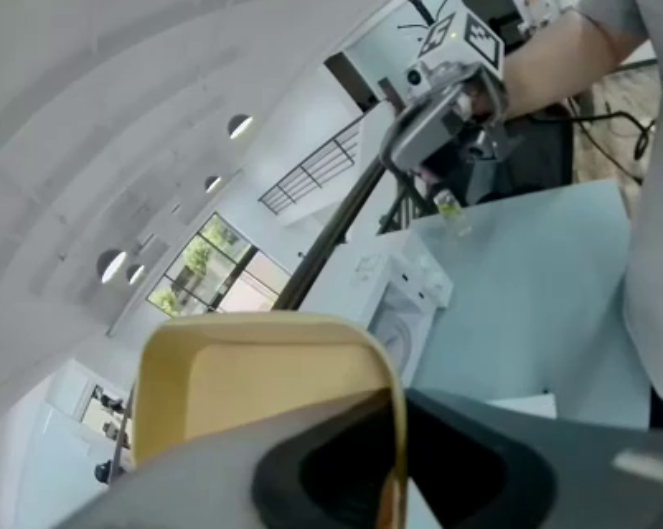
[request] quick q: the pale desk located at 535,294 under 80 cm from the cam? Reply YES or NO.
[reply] YES.
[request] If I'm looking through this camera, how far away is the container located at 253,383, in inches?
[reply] 5.8 in.
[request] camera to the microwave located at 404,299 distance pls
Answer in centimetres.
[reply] 60.5 cm.
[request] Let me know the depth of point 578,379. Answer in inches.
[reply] 11.7 in.
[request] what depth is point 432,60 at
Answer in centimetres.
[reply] 20.0 cm.
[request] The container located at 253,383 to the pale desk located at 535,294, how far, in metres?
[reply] 0.620 m.
